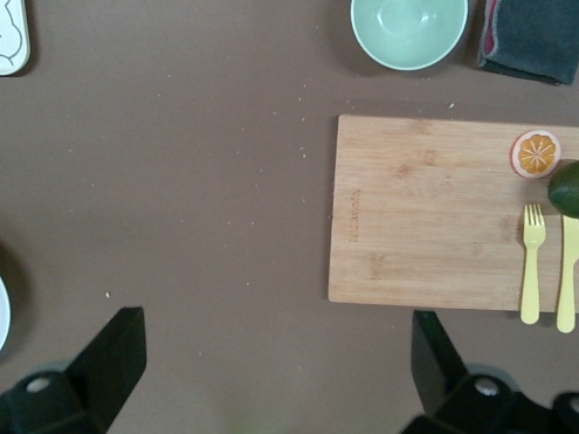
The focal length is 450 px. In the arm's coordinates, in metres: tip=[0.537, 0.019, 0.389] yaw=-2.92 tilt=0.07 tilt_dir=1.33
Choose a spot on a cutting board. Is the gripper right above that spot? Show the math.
Cutting board: pixel (431, 198)
Going straight down, the gripper lands at: (310, 148)
Offset right in the picture ≈ 0.142 m
Offset up in the picture ≈ -0.060 m
Picture right, in the arm's axes = (cos(yaw), sin(yaw)) = (cos(-2.92), sin(-2.92)) = (-0.976, -0.220)
Picture up, in the arm's axes = (-sin(yaw), cos(yaw)) = (0.220, -0.976)
Move = offset right × picture right + offset up × picture up = 0.142 × (-0.976, -0.220) + (-0.060) × (0.220, -0.976) = (-0.152, 0.027) m
New position = tip + move = (0.537, 0.019) + (-0.152, 0.027) = (0.385, 0.046) m
Distance to move = √((-0.152)² + 0.027²) = 0.154 m
Lined up (within 0.02 m)? 0.154 ≥ 0.02, so no
